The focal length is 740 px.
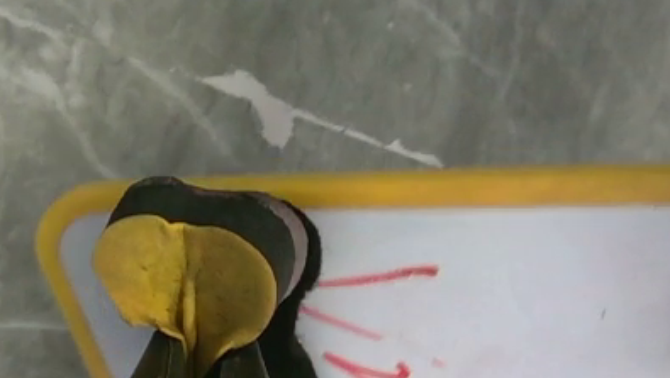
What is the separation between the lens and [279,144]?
0.220 metres

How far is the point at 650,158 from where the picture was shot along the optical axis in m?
0.291

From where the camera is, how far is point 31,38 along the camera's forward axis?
0.592ft

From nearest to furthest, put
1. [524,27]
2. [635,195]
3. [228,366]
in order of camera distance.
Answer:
[228,366] < [635,195] < [524,27]

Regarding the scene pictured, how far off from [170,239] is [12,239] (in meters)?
0.093

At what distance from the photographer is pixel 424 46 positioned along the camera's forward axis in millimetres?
233

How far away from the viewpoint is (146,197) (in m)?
0.125

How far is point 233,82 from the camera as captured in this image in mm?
208

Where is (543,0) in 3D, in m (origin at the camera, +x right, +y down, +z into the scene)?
(0.064, -0.058, 0.247)

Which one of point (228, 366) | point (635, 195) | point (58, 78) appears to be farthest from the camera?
point (58, 78)

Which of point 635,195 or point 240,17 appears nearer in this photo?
point 635,195

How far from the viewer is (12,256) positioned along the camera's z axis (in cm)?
19.3

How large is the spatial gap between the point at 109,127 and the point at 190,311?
0.293 ft

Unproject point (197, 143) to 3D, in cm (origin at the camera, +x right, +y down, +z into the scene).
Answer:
(-4.0, -1.3, 20.9)

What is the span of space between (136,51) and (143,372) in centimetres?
10.8

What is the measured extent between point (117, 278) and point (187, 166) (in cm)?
8.8

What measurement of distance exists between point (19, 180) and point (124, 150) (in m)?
0.029

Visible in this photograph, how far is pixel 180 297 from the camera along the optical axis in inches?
4.87

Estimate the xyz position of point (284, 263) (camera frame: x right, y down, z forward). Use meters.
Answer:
(-0.009, 0.013, 0.127)

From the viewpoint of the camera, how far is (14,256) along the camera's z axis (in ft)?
0.635

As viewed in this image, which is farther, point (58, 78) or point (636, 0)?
point (636, 0)

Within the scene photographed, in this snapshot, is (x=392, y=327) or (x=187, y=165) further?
(x=187, y=165)

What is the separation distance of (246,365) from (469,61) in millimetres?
154
